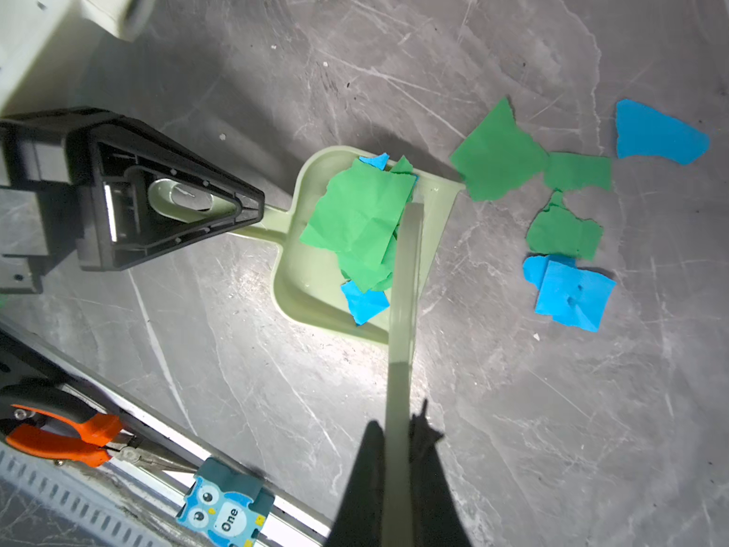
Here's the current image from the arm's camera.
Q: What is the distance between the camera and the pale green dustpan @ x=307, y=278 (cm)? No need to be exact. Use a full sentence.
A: Along the camera's viewing axis, the pale green dustpan @ x=307, y=278 is 24cm out.
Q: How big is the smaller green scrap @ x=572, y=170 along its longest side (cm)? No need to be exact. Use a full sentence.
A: Judging from the image, the smaller green scrap @ x=572, y=170 is about 5cm long.
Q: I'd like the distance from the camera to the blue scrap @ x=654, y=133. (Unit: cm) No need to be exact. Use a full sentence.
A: In camera coordinates, the blue scrap @ x=654, y=133 has a depth of 23cm.
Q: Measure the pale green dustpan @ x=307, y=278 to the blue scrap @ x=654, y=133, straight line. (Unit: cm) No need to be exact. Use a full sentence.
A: The distance from the pale green dustpan @ x=307, y=278 to the blue scrap @ x=654, y=133 is 27cm.
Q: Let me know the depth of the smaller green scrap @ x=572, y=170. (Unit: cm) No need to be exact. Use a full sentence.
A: The z-distance from the camera to the smaller green scrap @ x=572, y=170 is 24cm.
